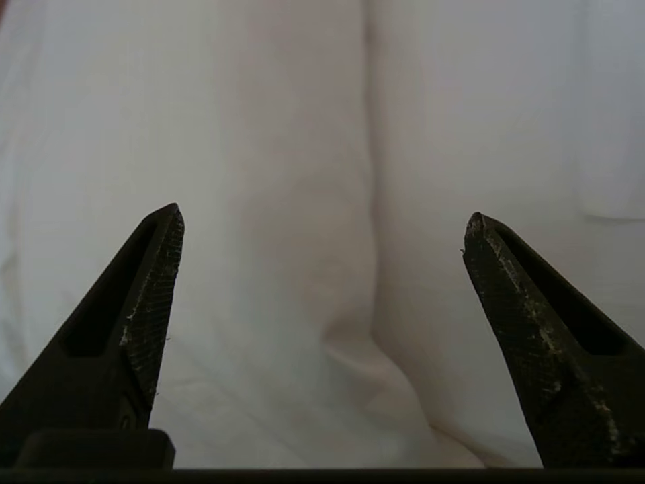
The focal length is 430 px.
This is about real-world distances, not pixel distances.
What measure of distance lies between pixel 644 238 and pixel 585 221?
0.053ft

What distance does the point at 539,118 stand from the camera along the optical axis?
0.159 meters

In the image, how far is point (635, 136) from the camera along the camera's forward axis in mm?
140

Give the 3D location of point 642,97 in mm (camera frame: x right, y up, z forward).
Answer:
(98, 44, 140)

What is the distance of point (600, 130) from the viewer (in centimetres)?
14.6

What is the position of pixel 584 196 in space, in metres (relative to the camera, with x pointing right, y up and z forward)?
(0.085, 0.015, 0.147)

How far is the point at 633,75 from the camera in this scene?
14.3cm

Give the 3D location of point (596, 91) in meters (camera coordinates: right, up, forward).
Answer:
(0.090, 0.050, 0.149)

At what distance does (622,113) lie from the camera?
0.143 meters

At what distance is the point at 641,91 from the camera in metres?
0.141

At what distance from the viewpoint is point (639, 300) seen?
0.138m

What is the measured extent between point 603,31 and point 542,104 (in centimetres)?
2.9

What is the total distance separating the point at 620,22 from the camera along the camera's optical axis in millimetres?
150

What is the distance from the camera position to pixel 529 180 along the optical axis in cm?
15.8
